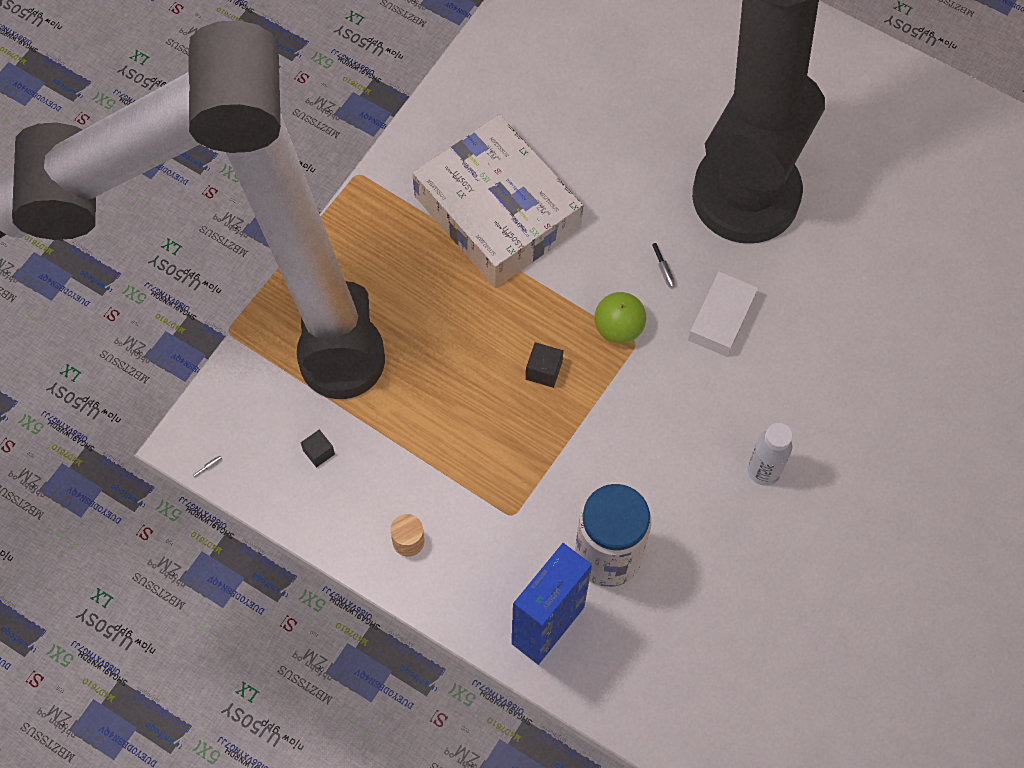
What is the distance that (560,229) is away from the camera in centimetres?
214.3

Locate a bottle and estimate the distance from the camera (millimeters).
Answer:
[770,454], 1968 millimeters

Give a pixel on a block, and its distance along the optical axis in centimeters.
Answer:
(317, 448), 203.3 centimeters

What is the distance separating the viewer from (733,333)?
209.9 cm

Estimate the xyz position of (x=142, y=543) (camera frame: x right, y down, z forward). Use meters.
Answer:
(-0.652, 0.281, 2.960)

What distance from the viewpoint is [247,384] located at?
2.096 metres

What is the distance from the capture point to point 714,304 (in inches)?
83.27

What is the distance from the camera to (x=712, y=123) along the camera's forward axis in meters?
2.253

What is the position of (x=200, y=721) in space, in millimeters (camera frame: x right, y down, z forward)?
(-527, 571, 2837)

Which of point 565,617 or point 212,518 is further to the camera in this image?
point 212,518

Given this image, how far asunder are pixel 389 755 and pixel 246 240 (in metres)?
1.021

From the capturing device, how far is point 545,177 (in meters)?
2.146

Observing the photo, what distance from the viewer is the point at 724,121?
201.2 centimetres

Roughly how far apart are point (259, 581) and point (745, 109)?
137.5 cm

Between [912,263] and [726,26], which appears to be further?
[726,26]

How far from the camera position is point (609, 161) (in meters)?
2.229

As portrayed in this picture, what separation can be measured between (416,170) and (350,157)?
45.53 inches

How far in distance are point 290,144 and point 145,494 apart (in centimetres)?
149.9

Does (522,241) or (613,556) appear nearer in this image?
(613,556)
